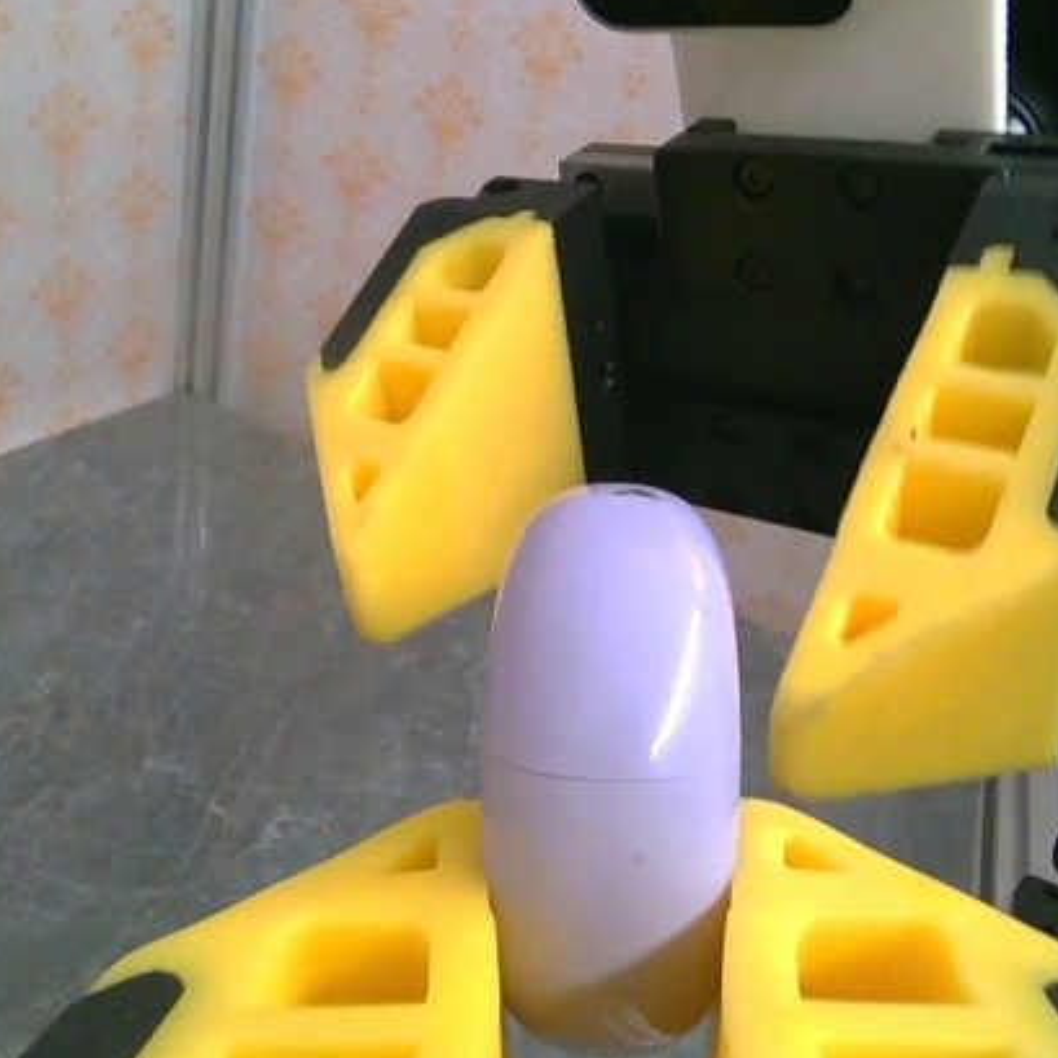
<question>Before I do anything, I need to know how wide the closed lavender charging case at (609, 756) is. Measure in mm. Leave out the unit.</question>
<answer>18</answer>
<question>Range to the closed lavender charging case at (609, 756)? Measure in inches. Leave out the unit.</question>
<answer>2.7</answer>
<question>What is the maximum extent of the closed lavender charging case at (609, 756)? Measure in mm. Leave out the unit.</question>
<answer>42</answer>
